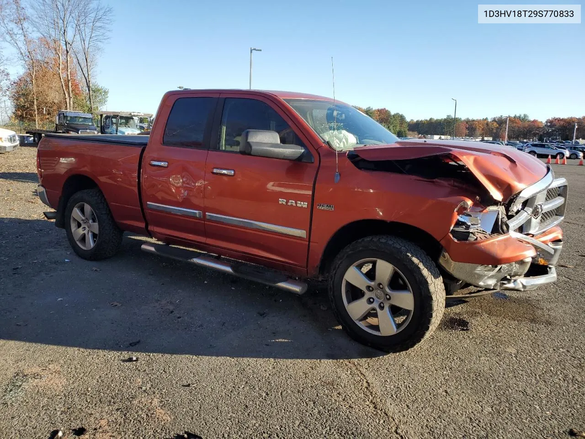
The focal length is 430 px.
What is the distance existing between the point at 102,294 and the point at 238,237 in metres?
1.53

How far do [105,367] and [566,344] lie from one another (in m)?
3.52

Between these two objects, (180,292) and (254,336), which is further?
(180,292)

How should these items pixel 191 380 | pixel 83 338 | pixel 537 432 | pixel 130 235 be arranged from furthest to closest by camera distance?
pixel 130 235
pixel 83 338
pixel 191 380
pixel 537 432

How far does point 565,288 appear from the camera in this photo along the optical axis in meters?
4.58

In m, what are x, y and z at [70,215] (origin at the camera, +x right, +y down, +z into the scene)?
(-2.76, -0.05, 5.31)

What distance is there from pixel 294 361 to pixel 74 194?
3777 millimetres

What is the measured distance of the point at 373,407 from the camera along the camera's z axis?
8.58 feet

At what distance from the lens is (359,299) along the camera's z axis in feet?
10.9

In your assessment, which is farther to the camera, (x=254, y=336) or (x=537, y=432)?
(x=254, y=336)

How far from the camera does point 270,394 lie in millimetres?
2725

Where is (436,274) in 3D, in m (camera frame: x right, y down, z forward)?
(1.03, 0.39, 3.05)

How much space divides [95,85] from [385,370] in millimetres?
55614

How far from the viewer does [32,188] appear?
34.8ft

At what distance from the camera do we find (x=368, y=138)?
4113mm

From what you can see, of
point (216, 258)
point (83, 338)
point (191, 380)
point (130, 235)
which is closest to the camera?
point (191, 380)

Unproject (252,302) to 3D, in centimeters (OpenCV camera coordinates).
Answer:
(-39, 81, 418)

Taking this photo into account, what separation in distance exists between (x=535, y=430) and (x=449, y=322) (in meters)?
1.43

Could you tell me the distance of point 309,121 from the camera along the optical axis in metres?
3.77

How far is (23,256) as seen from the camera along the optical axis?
5.32 m

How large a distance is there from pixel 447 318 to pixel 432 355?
2.43ft

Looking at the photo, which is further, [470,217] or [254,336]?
[254,336]

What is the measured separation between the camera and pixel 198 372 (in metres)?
2.94
